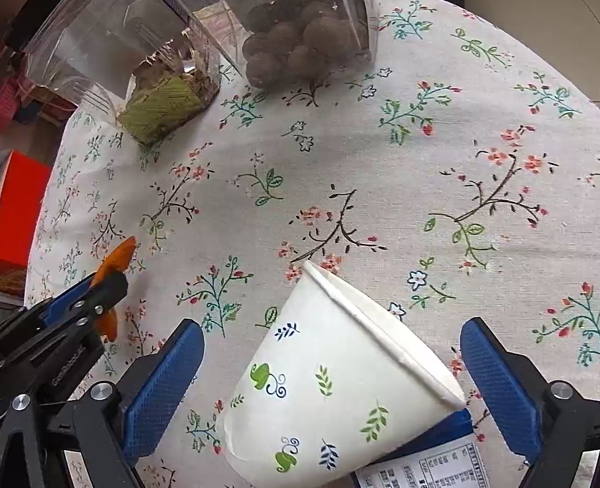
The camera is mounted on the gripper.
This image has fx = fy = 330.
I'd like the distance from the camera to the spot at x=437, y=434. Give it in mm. 106 millimeters.
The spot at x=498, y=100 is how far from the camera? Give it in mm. 145 millimeters.
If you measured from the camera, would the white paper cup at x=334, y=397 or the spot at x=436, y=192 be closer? The white paper cup at x=334, y=397.
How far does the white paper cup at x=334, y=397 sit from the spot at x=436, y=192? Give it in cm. 10.6 centimeters.
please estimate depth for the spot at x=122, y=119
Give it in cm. 21.5 centimeters.
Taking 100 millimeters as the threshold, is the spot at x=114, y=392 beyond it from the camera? No.
